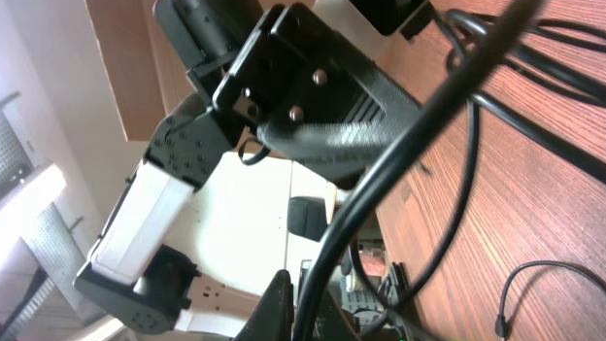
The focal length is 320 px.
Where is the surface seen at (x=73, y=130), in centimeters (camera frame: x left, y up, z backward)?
(174.9, 30.4, -235.1)

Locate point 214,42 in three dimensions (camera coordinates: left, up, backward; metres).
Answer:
(0.063, 0.091, -0.222)

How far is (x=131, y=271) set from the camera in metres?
0.341

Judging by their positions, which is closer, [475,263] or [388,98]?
[388,98]

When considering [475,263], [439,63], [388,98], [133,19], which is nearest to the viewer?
[388,98]

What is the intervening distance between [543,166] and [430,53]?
1.012 feet

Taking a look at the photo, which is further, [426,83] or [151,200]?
[426,83]

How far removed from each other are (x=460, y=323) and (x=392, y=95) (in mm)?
367

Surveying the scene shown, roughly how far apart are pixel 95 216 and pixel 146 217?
113.70 inches

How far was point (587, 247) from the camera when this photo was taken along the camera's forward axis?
22.4 cm

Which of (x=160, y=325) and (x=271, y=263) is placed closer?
(x=160, y=325)

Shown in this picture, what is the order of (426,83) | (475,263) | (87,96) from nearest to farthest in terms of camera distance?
(475,263) < (426,83) < (87,96)

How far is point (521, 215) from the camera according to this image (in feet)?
0.948

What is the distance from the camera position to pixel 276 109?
0.158 meters

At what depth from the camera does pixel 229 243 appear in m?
3.154

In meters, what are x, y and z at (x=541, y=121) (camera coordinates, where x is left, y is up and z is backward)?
(-0.207, 0.042, -0.272)

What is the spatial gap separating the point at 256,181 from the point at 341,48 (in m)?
2.762

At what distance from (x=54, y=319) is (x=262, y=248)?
183.2cm

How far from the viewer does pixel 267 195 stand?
9.645 ft

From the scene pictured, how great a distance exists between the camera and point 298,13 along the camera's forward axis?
0.155 m

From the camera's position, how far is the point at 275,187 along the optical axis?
9.522 feet

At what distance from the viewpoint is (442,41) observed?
47.1 cm

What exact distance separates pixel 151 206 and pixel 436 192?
0.377 meters
